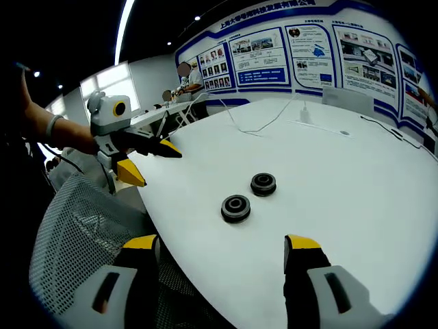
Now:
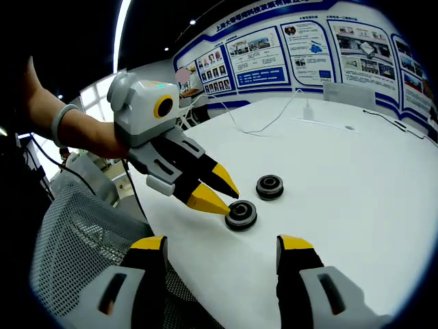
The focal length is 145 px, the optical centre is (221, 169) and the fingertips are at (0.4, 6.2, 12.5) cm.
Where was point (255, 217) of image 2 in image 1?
[248, 210]
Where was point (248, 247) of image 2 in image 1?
[242, 238]
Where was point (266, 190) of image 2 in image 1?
[260, 186]
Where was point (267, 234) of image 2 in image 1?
[262, 227]
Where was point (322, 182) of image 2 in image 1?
[314, 183]
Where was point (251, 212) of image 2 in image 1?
[245, 205]
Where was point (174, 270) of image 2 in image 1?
[172, 258]
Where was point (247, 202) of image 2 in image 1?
[242, 197]
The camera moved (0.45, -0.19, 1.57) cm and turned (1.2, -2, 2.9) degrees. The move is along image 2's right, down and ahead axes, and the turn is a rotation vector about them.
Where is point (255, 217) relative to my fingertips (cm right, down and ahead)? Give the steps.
Same point in image 1: (248, 210)
Lens distortion: small
Corrected for the turn = (248, 210) rotated by (-1.2, 2, -2.9) degrees = (256, 212)
Shift in y = 212 - 217 = -5 px, too small to triangulate
Depth by eye ≈ 17.9 cm
Right of the camera ≈ 4.4 cm
Down from the camera ≈ 6.2 cm
From the fingertips = (right, down, depth) - fingertips = (4.4, 6.2, 17.9) - (0.4, 6.2, 12.5) = (4.0, 0.0, 5.4) cm
Would closing now pinch that exact spot? no
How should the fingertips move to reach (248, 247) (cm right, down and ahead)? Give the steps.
Same point in image 1: (242, 238)
Lens distortion: too large to triangulate
Depth by eye ≈ 15.9 cm
Right of the camera ≈ 3.3 cm
Down from the camera ≈ 9.5 cm
From the fingertips = (right, down, depth) - fingertips = (3.3, 9.5, 15.9) - (0.4, 6.2, 12.5) = (2.9, 3.3, 3.4) cm
Would closing now pinch that exact spot? no
